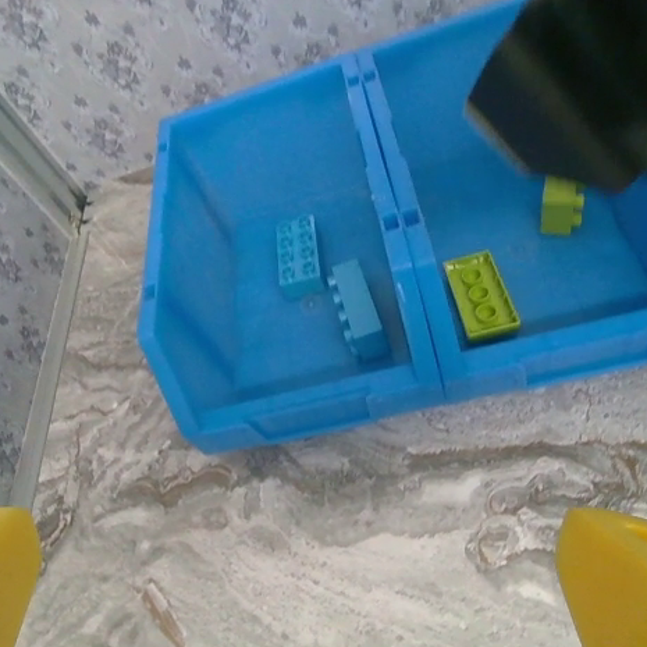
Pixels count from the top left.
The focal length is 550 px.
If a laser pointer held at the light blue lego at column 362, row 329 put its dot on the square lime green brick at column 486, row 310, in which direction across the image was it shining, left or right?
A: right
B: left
A
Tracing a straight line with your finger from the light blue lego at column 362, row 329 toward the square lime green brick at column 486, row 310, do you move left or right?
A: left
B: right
B
